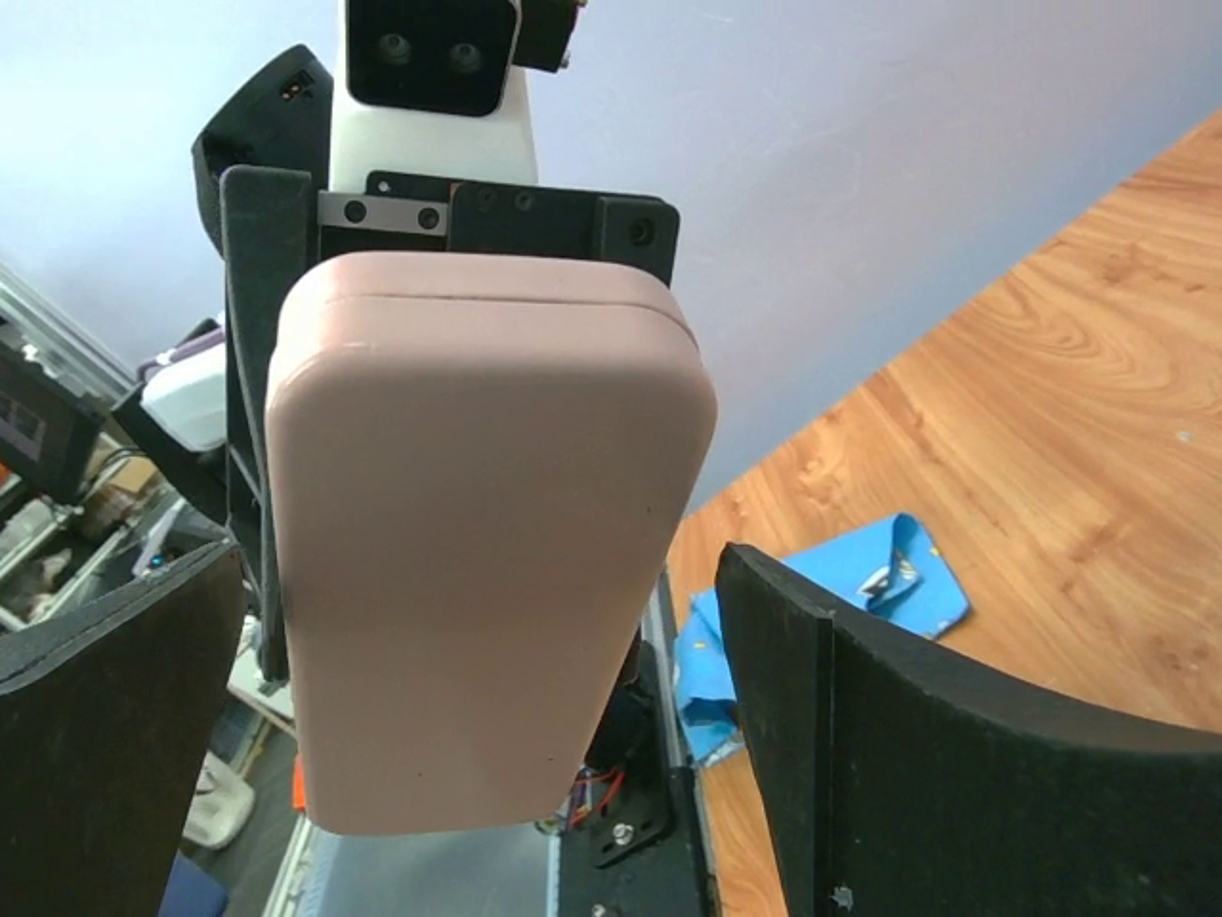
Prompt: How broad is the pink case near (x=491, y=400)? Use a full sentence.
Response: The estimated width of the pink case near (x=491, y=400) is 2.6 in.

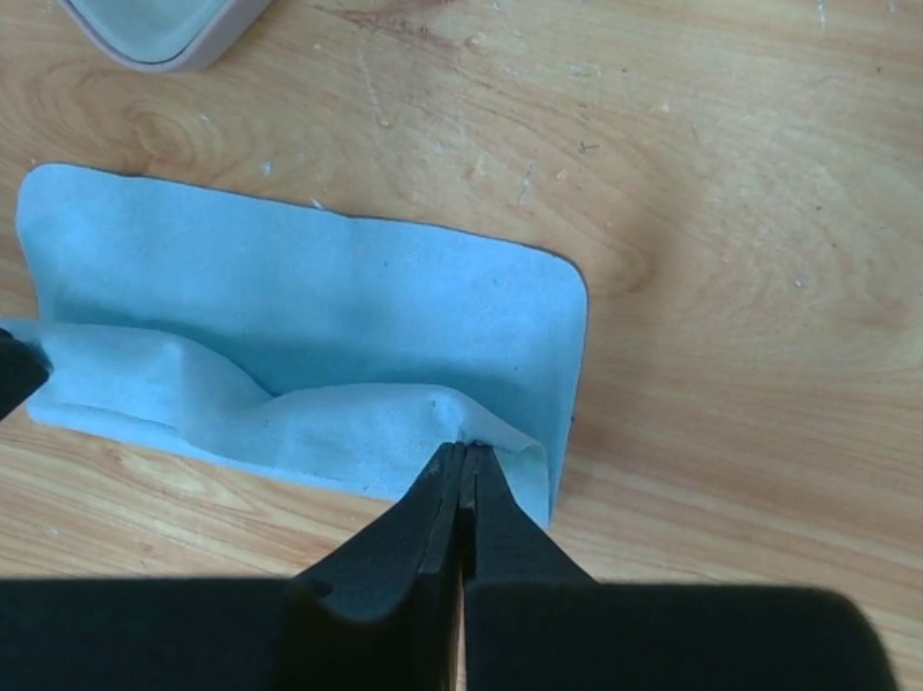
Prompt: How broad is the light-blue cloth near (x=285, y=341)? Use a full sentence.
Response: The estimated width of the light-blue cloth near (x=285, y=341) is 2.6 in.

